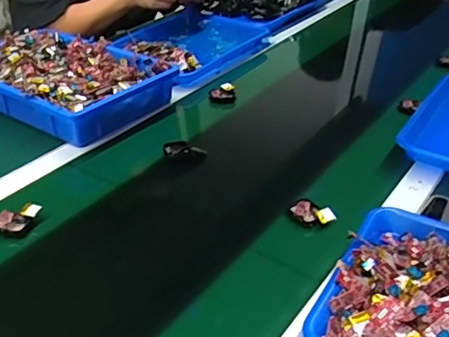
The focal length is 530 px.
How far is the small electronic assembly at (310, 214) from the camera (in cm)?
65.8
